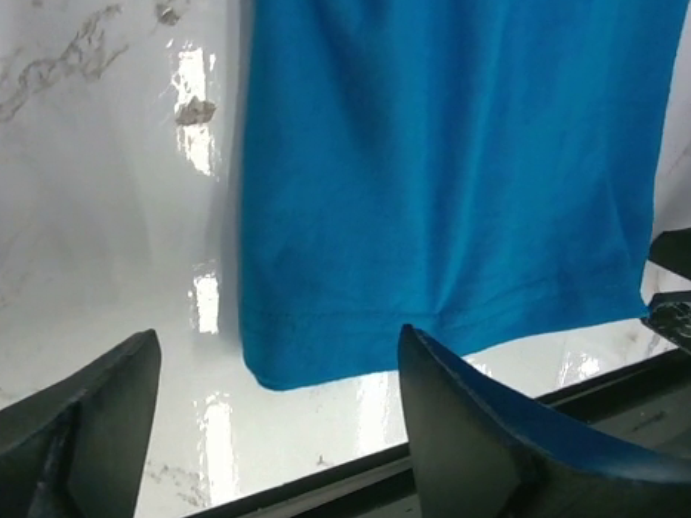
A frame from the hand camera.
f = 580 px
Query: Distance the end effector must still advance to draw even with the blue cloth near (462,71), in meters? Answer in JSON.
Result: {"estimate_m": 0.078}
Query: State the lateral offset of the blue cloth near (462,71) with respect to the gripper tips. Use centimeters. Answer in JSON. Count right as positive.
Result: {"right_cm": 5.7}
